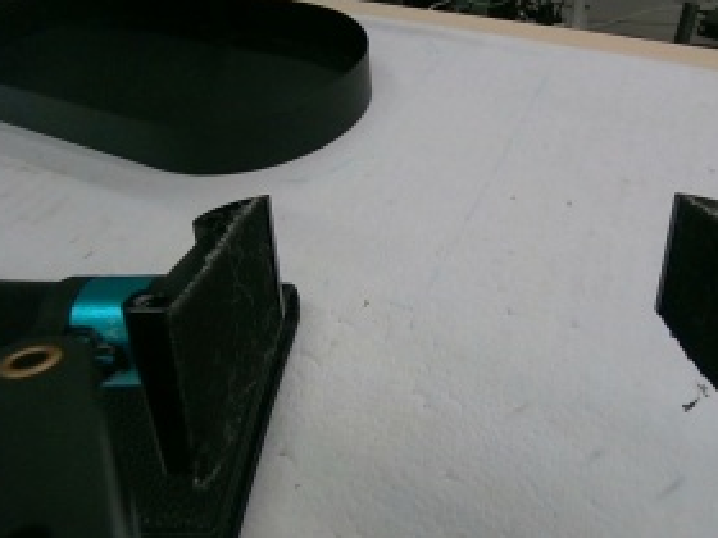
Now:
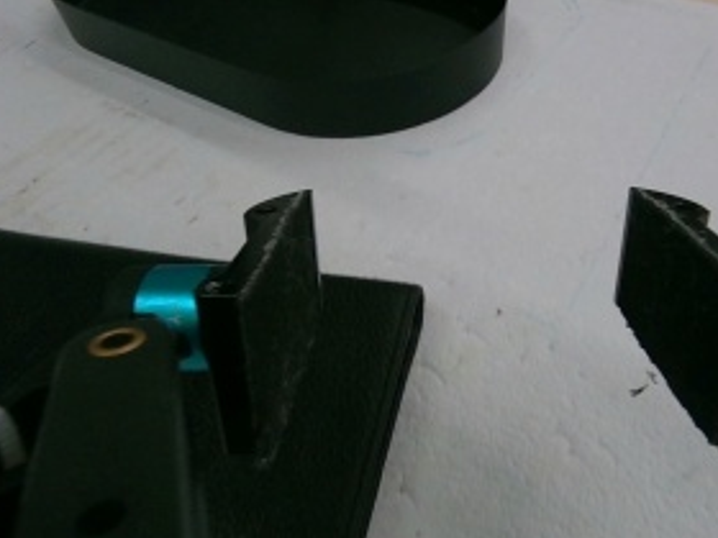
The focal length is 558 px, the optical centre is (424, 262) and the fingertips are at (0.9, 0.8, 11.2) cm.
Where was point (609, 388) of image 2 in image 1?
[459, 352]
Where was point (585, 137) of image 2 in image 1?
[442, 156]
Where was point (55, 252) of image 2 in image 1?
out of view
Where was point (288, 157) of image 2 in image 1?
[178, 194]
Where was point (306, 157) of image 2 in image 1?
[195, 192]
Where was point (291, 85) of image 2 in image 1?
[176, 130]
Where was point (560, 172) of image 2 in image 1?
[420, 187]
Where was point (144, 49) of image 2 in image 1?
[35, 108]
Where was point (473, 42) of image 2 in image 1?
[340, 82]
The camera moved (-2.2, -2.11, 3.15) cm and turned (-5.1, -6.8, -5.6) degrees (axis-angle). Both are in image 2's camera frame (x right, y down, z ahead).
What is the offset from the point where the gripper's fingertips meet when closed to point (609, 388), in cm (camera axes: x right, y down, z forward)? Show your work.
Same point in image 1: (459, 352)
Lens distortion: small
Without the rotation = (459, 352) rotated by (5.1, 6.8, 5.6) degrees = (519, 309)
Parallax in x = 519 − 609 = -90 px
Pixels from centre = 519 − 424 = 95 px
Depth = (focal length × move right − pixels from centre × move ahead) / parallax = (558 × (-2.2) − 95 × 3.15) / (-90) = (-1227.6 − 299.25) / (-90) = -1526.85 / (-90) = 17.0 cm
Right of the camera = (x − centre x) × depth / focal length = (609 − 424) × 17.0 / 558 = 5.6 cm
Down from the camera = (y − centre y) × depth / focal length = (388 − 262) × 17.0 / 558 = 3.8 cm
From the fingertips = (right, down, depth) − fingertips = (5.6, 3.8, 17.0) − (0.9, 0.8, 11.2) = (4.7, 3.0, 5.8) cm
If I closed now, would that point be between the fingertips? no
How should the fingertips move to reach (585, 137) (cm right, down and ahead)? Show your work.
Same point in image 1: (442, 156)
Lens distortion: small
Without the rotation = (442, 156) rotated by (5.1, 6.8, 5.6) degrees = (523, 108)
Parallax in x = 523 − 585 = -62 px
Pixels from centre = 523 − 424 = 99 px
Depth = (focal length × move right − pixels from centre × move ahead) / parallax = (558 × (-2.2) − 99 × 3.15) / (-62) = (-1227.6 − 311.85) / (-62) = -1539.45 / (-62) = 24.8 cm
Right of the camera = (x − centre x) × depth / focal length = (585 − 424) × 24.8 / 558 = 7.2 cm
Down from the camera = (y − centre y) × depth / focal length = (137 − 262) × 24.8 / 558 = -5.6 cm
From the fingertips = (right, down, depth) − fingertips = (7.2, -5.6, 24.8) − (0.9, 0.8, 11.2) = (6.3, -6.4, 13.6) cm
If I closed now, would that point be between the fingertips? no
